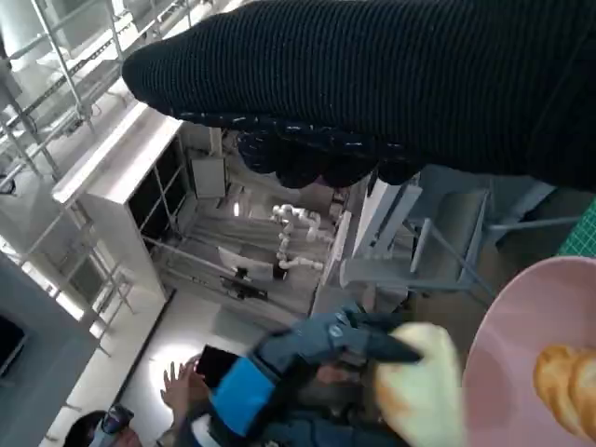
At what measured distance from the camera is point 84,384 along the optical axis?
3.898 meters

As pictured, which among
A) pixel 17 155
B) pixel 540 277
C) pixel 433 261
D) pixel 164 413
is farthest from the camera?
pixel 164 413

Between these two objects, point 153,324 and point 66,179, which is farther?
point 153,324

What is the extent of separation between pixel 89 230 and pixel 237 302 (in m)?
1.691

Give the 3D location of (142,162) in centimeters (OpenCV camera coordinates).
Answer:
(-140.5, -54.1, 338.9)

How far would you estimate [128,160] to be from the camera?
3.393 m

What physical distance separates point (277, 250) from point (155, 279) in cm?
140.4

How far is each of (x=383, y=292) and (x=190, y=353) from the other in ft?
7.453

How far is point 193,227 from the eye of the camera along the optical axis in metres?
4.568

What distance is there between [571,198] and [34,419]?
389.7cm

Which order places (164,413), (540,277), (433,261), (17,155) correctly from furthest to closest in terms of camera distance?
(164,413), (17,155), (433,261), (540,277)

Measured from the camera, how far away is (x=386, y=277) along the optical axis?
1.488 m

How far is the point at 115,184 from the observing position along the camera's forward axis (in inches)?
128.13

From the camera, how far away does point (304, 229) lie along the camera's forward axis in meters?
4.277

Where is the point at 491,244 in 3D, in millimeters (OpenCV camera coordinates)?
(1083, 124, 2081)

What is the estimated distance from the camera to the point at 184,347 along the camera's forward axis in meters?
4.172

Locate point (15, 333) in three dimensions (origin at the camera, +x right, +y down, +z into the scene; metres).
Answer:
(-2.241, 0.889, 2.971)

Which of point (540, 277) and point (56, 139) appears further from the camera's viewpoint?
point (56, 139)

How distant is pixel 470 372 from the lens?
310 millimetres

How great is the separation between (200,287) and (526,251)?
3.431 metres

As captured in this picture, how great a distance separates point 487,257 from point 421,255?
99.0 centimetres

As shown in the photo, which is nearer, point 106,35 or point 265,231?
point 106,35

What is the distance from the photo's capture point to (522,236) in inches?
70.74
